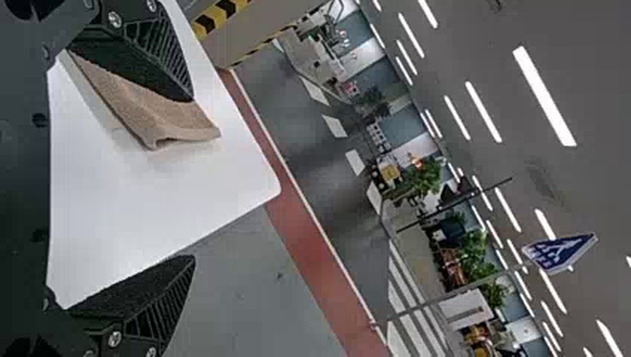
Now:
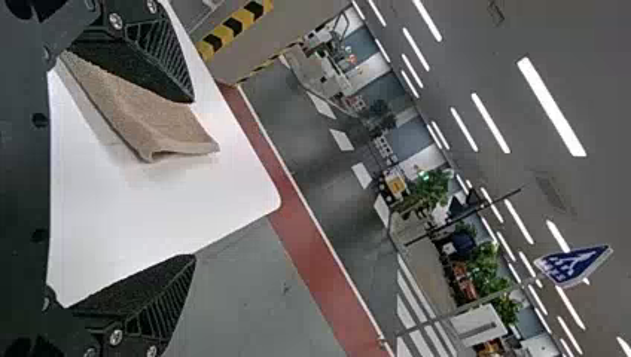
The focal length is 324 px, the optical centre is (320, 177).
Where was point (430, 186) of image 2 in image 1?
[423, 174]
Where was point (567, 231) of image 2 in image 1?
[554, 220]
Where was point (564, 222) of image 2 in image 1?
[552, 211]
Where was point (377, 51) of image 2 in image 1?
[371, 36]
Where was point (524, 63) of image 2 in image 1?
[519, 51]
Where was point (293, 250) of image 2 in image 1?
[287, 237]
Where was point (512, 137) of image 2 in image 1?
[505, 126]
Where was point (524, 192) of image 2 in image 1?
[514, 181]
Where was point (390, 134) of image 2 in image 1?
[384, 122]
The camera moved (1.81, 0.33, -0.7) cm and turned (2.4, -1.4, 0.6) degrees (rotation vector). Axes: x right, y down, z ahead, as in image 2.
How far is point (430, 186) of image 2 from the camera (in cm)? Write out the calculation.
In image 1: (423, 174)
Lens distortion: small
Without the rotation = (423, 174) rotated by (-2.4, 1.4, -0.6) degrees = (432, 186)
Parallax in x = 432 − 430 = 2 px, too small to triangulate
Depth by eye ≈ 888.5 cm
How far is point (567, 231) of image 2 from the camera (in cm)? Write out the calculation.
In image 1: (554, 220)
Lens distortion: small
Without the rotation = (554, 220) rotated by (-2.4, 1.4, -0.6) degrees = (568, 232)
Parallax in x = 568 − 567 = 1 px, too small to triangulate
Depth by eye ≈ 527.3 cm
